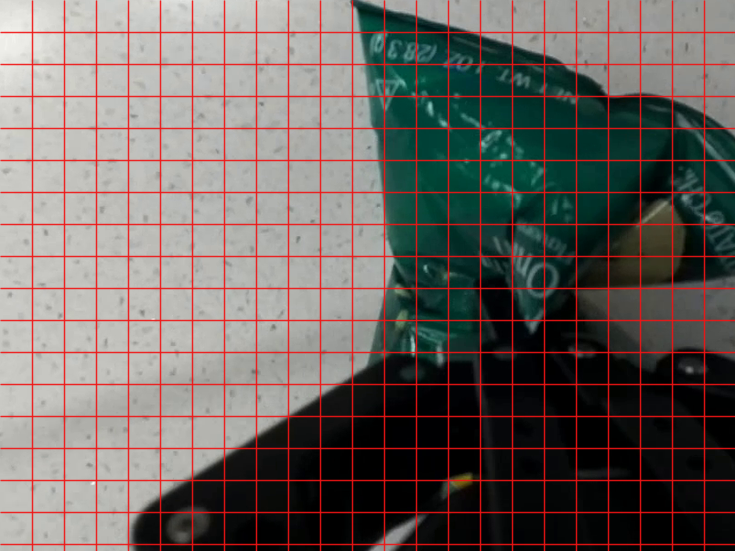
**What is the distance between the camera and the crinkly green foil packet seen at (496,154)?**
14.3 cm

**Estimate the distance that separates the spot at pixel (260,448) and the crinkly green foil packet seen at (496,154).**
8.0 cm

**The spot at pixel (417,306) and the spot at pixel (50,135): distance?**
16.6 cm

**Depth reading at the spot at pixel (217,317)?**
26.5 cm

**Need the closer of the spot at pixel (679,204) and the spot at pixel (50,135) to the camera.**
the spot at pixel (679,204)

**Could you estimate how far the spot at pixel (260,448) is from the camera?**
10.1 cm

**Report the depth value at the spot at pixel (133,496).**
28.2 cm

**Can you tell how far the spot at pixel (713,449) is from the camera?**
9.0 cm

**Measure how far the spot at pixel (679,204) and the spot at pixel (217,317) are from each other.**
17.8 cm

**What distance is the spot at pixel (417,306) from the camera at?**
16.7 cm

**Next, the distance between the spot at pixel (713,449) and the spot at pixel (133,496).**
24.9 cm

